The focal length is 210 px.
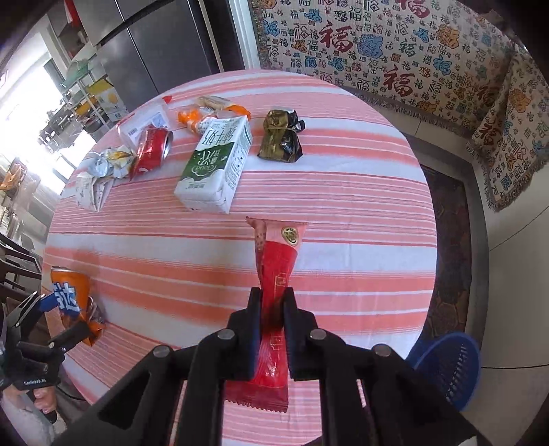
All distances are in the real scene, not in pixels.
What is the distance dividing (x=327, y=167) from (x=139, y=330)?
10.04 inches

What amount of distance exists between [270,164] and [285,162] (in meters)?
0.02

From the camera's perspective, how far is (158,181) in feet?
0.77

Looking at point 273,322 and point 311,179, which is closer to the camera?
point 273,322

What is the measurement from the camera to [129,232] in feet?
0.68

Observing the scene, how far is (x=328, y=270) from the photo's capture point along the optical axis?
0.548ft

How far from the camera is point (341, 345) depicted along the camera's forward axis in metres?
0.07

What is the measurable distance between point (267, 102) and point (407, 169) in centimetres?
22.7

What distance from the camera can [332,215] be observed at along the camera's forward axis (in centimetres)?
18.8

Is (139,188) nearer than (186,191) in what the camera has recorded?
No

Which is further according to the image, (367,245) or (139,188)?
(139,188)

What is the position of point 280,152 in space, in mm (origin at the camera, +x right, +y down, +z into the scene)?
(10, -89, 209)

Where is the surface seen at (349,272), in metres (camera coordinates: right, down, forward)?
(0.065, 0.030, 0.164)

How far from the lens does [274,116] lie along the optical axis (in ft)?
0.71

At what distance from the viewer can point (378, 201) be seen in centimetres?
18.8

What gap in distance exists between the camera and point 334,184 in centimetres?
20.2

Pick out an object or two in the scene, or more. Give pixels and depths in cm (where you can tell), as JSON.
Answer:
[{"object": "dark crumpled wrapper", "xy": [281, 140], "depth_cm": 20.8}, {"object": "red wrapper", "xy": [276, 274], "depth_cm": 12.1}, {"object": "milk carton", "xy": [215, 164], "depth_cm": 17.8}, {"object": "blue basket", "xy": [446, 363]}, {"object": "red can", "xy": [150, 147], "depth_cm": 20.0}]

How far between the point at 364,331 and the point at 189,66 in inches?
41.13
